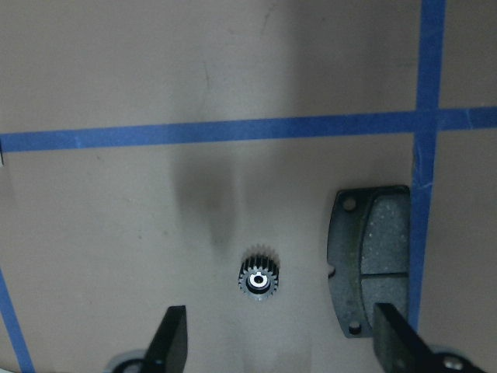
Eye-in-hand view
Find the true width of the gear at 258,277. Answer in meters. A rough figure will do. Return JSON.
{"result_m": 0.02}
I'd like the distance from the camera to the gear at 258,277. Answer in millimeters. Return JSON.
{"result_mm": 195}
